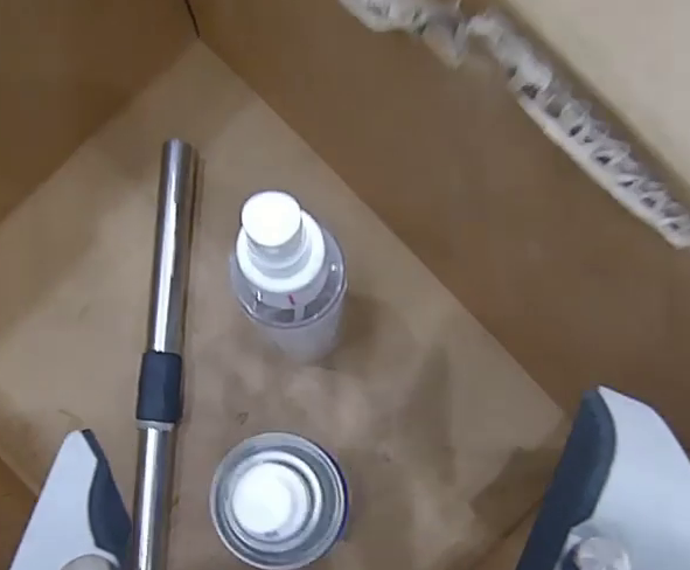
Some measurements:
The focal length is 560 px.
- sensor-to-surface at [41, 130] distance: 271 mm
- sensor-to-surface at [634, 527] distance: 76 mm
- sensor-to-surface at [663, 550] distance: 74 mm
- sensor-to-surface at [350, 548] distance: 251 mm
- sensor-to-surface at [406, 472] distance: 258 mm
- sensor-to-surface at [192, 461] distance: 261 mm
